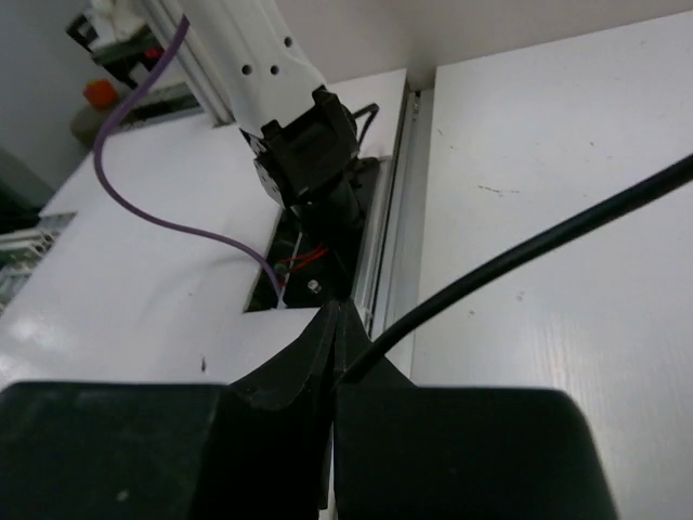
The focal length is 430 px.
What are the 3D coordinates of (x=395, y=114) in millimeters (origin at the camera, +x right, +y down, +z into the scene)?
(51, -182, 543)

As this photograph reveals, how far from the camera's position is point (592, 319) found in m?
0.307

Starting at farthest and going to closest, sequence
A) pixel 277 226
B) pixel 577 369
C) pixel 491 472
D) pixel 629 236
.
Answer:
pixel 277 226
pixel 629 236
pixel 577 369
pixel 491 472

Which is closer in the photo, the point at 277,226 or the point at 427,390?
the point at 427,390

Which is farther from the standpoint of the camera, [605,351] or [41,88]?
[41,88]

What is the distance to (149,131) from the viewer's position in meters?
0.770

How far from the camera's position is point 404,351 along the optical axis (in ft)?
1.117

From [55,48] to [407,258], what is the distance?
2648 millimetres

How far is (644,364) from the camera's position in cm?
27.7

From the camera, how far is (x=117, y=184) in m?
0.678

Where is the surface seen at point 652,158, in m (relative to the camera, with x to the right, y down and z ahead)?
(0.268, -0.089, 0.380)

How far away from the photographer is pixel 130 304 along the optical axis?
48.2cm

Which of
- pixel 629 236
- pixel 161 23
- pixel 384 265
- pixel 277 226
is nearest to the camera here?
pixel 629 236

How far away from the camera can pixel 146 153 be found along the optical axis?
2.348 ft

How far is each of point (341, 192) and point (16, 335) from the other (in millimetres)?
450

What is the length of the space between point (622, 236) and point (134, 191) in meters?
0.637

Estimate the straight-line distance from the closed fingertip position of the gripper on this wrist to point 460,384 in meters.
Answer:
0.194

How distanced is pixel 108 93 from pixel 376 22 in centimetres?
223.0

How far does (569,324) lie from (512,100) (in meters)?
0.300

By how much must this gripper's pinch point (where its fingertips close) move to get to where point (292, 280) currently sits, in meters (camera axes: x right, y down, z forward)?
(-0.056, 0.004, 0.269)

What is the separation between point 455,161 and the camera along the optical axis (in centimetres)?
46.1

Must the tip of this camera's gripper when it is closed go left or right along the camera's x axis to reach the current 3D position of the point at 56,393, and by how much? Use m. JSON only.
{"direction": "left", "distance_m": 0.018}

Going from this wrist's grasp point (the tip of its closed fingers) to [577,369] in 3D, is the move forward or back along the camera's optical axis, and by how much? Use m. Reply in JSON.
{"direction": "forward", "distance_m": 0.140}

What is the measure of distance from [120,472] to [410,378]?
0.310m

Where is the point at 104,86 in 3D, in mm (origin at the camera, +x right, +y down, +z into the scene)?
(-1344, -912, 2245)

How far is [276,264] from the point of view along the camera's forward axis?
1.446 feet
